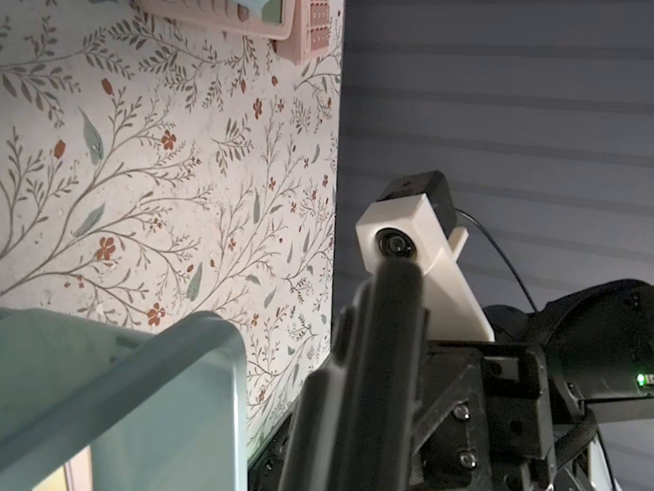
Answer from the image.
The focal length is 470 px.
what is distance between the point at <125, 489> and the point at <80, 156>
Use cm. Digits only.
18.1
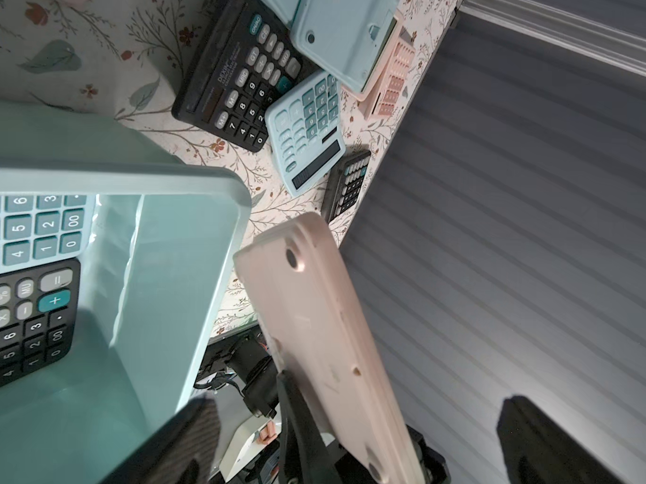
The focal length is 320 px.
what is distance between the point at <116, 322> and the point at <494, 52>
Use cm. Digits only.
77.0
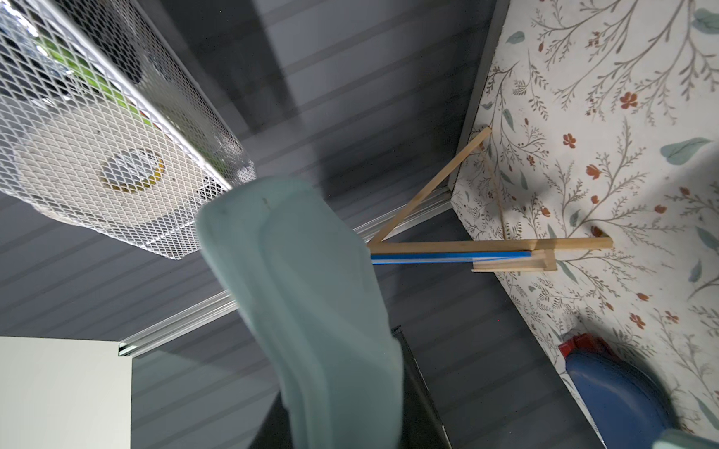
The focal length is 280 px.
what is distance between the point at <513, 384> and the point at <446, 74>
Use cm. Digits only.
58.7
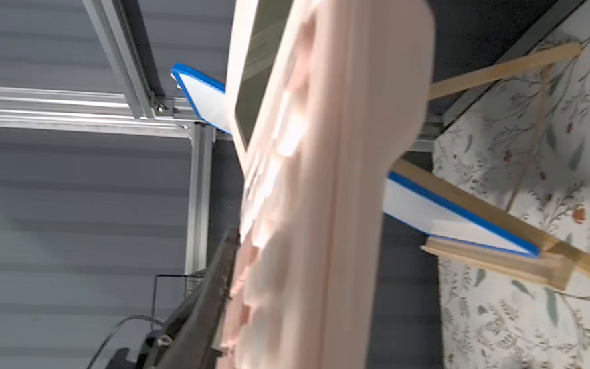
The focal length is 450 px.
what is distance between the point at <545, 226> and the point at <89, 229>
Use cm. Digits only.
59.9
